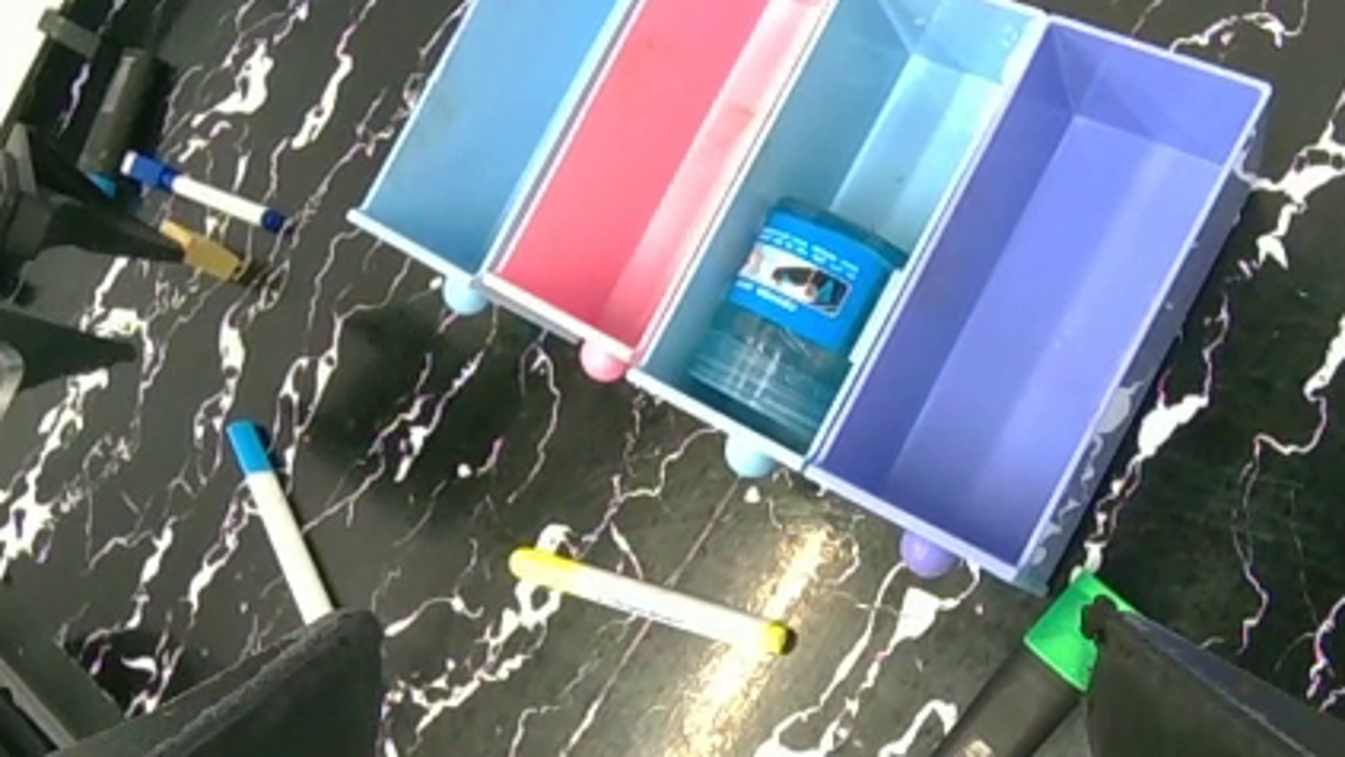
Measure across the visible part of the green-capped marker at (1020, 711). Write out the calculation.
Real size ≈ 2.6 cm
Edges: (986, 683), (1048, 734)
Size in the image = sqrt((1048 - 986)^2 + (734 - 683)^2) = 80 px
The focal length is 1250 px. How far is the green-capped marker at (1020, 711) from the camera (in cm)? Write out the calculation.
Depth = focal length * real size / size in the image = 1250 * 2.6 / 80 = 40.6 cm
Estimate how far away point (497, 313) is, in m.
0.55
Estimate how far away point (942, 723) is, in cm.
44.4
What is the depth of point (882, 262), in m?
0.42
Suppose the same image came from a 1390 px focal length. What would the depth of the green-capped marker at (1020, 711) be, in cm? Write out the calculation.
Depth = focal length * real size / size in the image = 1390 * 2.6 / 80 = 45.2 cm
